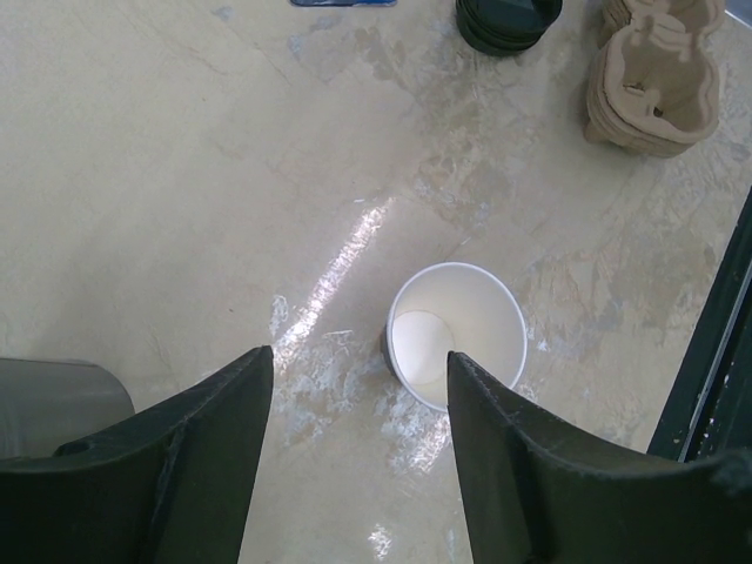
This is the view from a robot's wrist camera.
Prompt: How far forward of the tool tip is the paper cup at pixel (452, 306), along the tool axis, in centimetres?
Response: approx. 14.0 cm

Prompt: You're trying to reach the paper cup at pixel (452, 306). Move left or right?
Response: right

